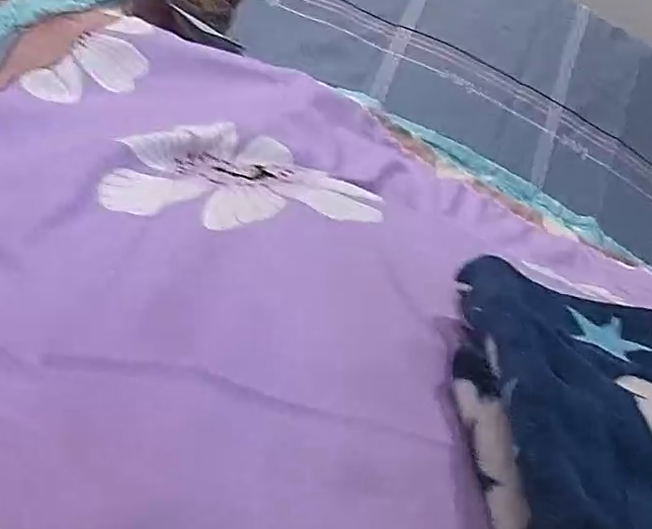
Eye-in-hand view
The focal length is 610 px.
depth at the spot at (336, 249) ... 37.3 cm.
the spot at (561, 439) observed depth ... 19.5 cm.
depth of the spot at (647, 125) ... 111.9 cm.
